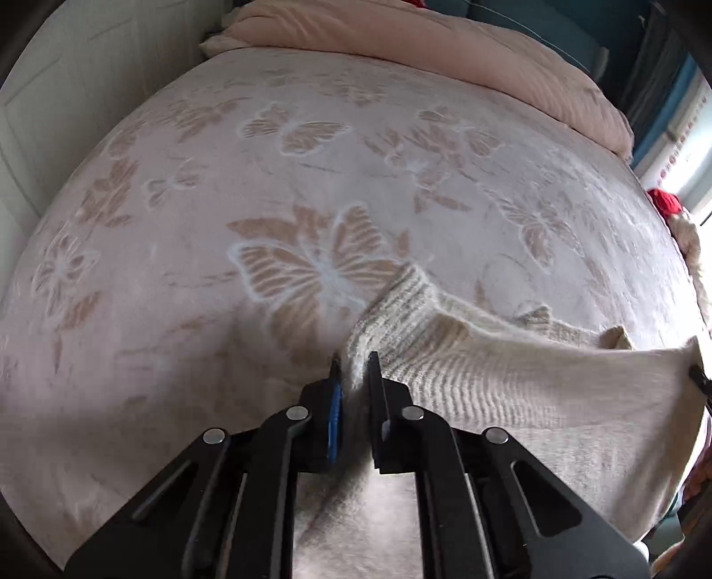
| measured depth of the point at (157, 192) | 19.1 cm. |
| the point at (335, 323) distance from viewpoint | 16.6 cm. |
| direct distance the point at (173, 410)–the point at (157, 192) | 18.9 cm. |
